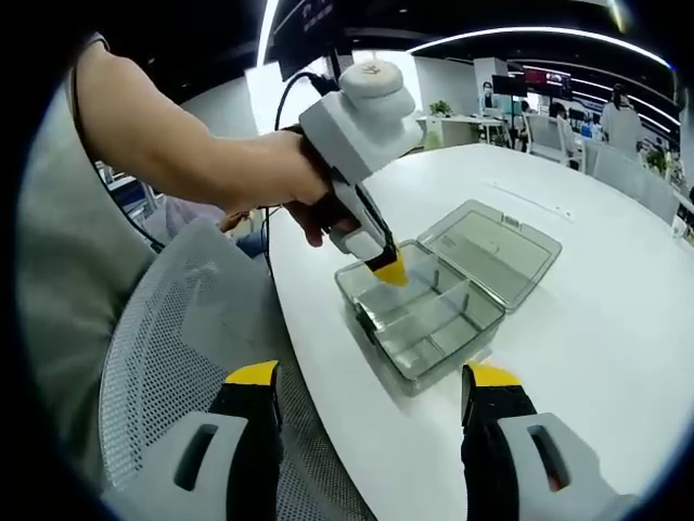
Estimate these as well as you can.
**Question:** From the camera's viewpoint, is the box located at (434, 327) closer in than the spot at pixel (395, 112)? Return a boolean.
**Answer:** False

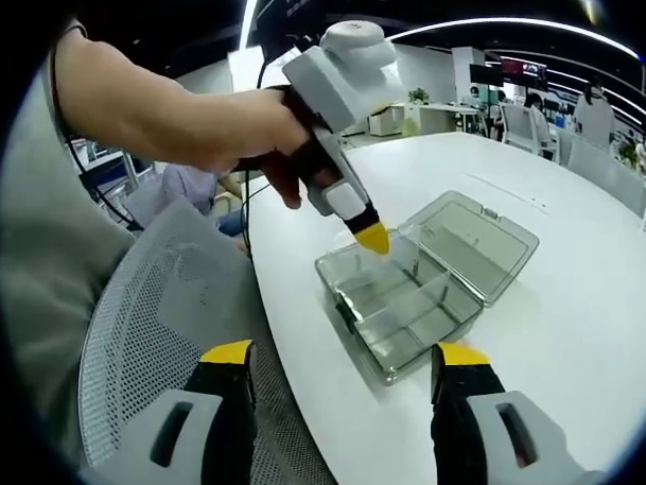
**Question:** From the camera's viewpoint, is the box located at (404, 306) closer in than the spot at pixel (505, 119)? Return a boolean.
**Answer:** True

